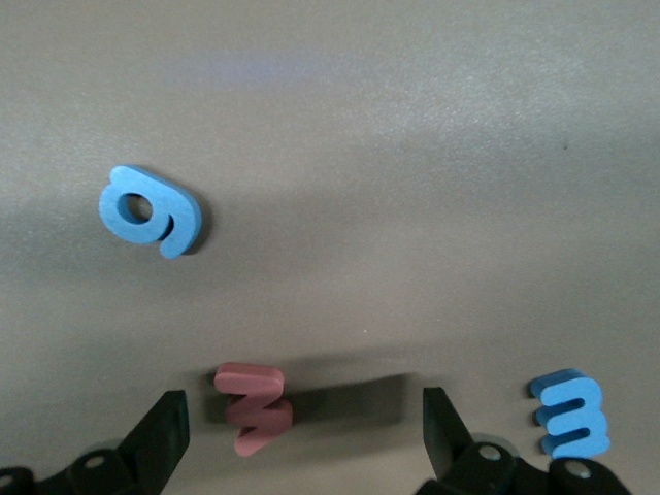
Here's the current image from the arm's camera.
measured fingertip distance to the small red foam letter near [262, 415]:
22 mm.
